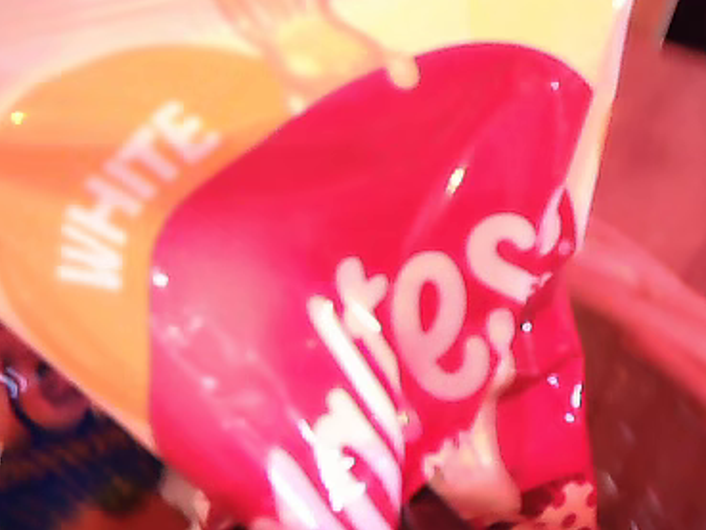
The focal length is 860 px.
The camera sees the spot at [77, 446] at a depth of 163 mm.
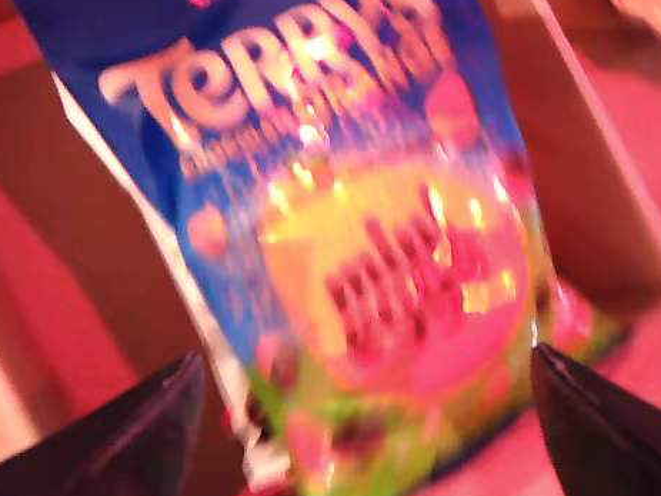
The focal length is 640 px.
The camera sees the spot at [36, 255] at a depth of 220 mm.
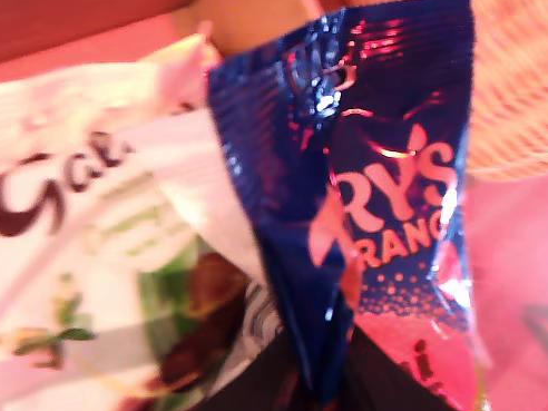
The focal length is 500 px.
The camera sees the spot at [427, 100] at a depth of 109 mm.
